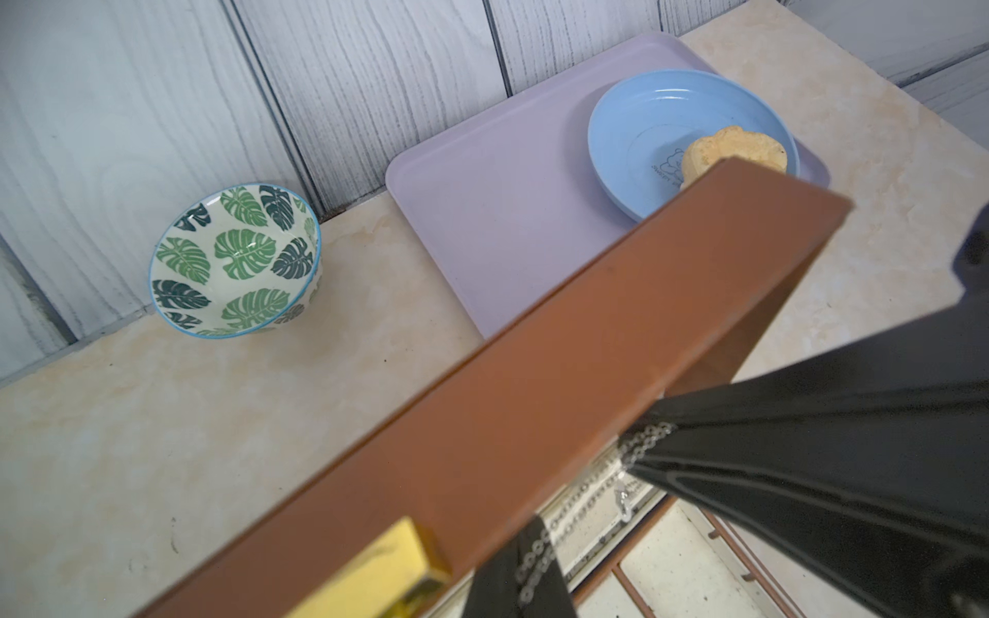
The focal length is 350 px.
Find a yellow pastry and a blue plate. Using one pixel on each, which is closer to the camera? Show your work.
Yellow pastry: at (733, 142), depth ≈ 31.4 cm
Blue plate: at (657, 110), depth ≈ 37.4 cm
Comparison: 31.4 < 37.4
Closer to the camera: yellow pastry
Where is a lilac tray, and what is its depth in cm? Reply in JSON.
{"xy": [510, 211], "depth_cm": 33.4}
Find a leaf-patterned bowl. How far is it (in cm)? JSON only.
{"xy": [235, 271], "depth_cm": 29.4}
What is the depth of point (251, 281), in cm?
29.7
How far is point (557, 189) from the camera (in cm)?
34.4
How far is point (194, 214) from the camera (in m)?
0.272
